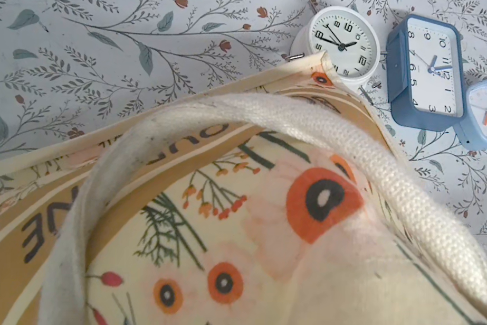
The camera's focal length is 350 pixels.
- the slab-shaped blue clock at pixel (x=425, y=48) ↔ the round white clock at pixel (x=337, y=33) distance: 142 mm
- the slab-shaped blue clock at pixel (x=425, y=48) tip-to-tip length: 152 mm
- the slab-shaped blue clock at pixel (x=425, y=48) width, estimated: 108 mm
